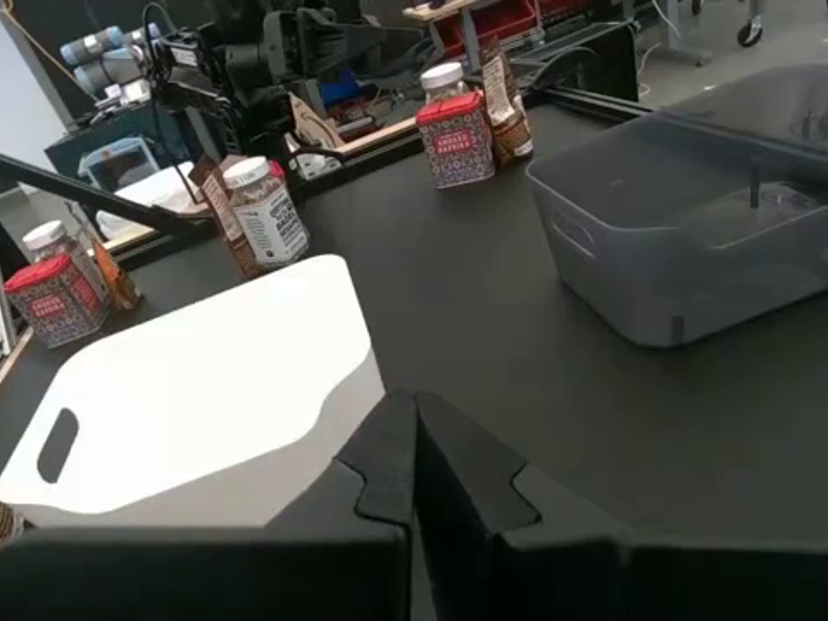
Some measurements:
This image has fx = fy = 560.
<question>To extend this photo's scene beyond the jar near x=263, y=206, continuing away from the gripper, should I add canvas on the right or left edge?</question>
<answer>Left</answer>
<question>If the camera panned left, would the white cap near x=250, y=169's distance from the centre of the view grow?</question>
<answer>No</answer>
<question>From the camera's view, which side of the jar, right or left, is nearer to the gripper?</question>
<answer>Right</answer>
